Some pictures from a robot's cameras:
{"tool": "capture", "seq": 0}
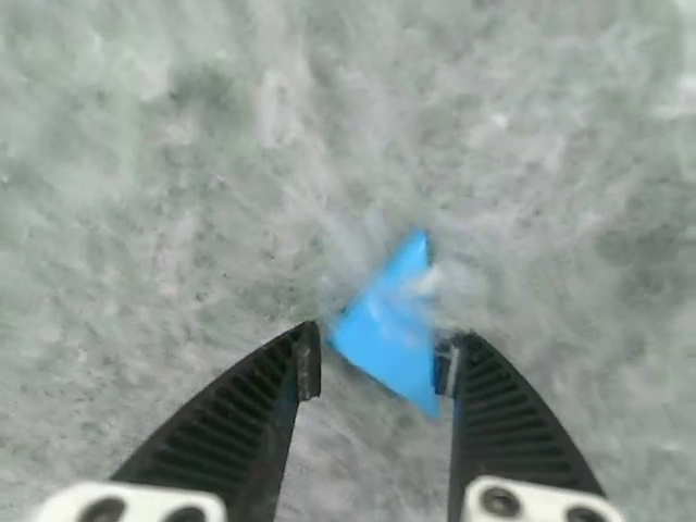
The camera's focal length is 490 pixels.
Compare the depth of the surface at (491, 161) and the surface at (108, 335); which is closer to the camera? the surface at (491, 161)
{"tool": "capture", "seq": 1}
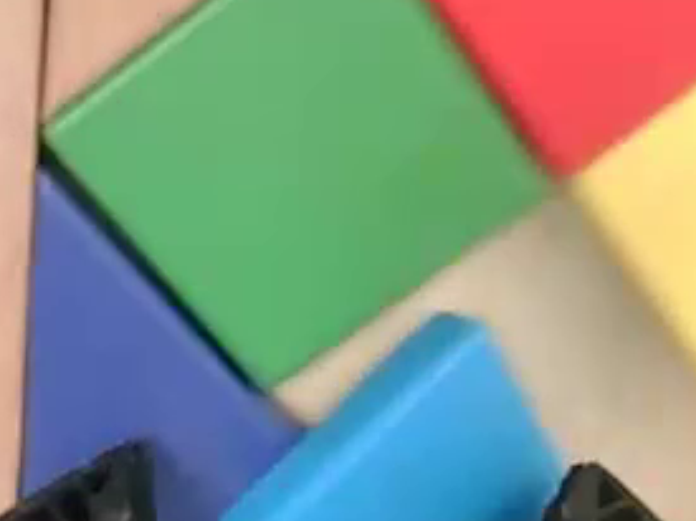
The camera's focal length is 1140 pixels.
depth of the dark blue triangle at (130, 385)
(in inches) 4.8 inches
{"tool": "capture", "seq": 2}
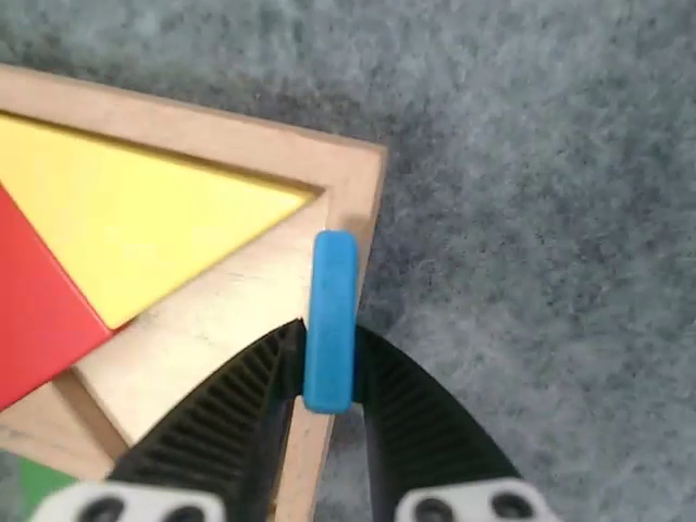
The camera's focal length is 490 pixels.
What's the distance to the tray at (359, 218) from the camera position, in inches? 5.3 inches
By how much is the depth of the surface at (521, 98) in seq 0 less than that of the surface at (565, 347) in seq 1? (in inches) 1.6 inches
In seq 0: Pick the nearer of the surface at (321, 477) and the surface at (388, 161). the surface at (388, 161)
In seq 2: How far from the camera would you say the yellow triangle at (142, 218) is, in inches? 5.4 inches
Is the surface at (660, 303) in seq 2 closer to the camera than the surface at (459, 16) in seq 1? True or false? false
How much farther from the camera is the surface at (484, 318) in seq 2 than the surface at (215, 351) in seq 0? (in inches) 1.3 inches
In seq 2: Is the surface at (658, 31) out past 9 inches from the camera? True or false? false
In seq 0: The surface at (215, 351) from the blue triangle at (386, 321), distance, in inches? 1.8 inches
